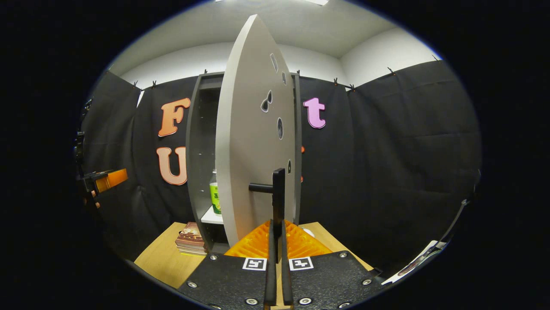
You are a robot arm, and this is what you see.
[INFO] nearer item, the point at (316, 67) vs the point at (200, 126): point at (200, 126)
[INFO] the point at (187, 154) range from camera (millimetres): 428
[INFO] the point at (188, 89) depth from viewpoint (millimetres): 864
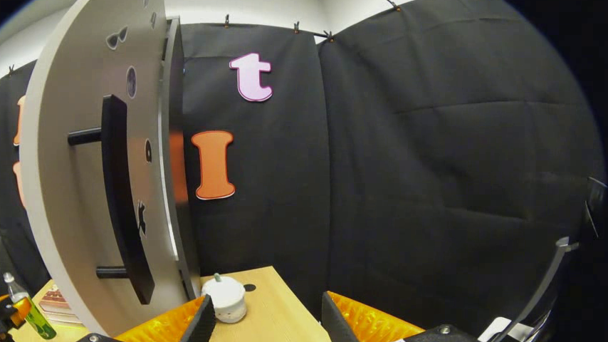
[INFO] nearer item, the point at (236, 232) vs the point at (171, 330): point at (171, 330)
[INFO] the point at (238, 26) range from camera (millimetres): 998
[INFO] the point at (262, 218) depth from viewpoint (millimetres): 1019
